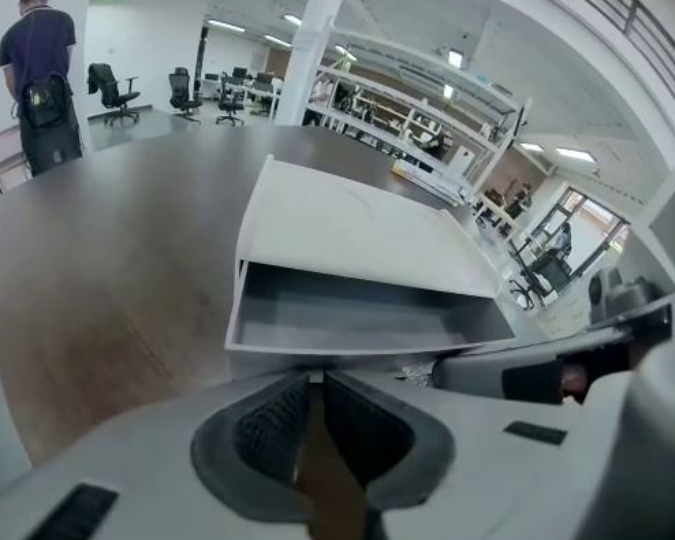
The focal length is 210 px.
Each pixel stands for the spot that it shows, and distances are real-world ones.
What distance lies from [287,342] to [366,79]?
234.1cm

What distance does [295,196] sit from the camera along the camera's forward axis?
0.509ft

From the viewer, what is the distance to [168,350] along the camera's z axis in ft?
0.372

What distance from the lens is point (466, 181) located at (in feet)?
6.318

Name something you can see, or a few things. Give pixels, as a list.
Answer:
- person (41, 60)

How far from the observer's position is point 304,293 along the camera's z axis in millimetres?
178

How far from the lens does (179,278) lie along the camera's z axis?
0.152 meters

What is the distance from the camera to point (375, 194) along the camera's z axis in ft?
0.700

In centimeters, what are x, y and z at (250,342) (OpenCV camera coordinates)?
(-6.1, 5.2, 13.4)

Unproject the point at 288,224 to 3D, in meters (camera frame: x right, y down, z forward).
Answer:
(-0.032, -0.030, 0.132)

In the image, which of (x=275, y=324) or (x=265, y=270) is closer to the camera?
(x=275, y=324)

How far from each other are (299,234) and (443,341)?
0.184 meters

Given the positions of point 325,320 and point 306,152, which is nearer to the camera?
point 325,320

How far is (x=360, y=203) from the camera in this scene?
0.188 meters

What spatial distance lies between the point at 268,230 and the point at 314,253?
0.106 feet

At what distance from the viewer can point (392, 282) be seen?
14.5 cm

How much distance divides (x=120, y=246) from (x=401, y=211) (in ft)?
0.964

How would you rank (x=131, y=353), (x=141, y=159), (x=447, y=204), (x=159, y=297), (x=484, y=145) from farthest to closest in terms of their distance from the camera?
(x=484, y=145), (x=447, y=204), (x=141, y=159), (x=159, y=297), (x=131, y=353)
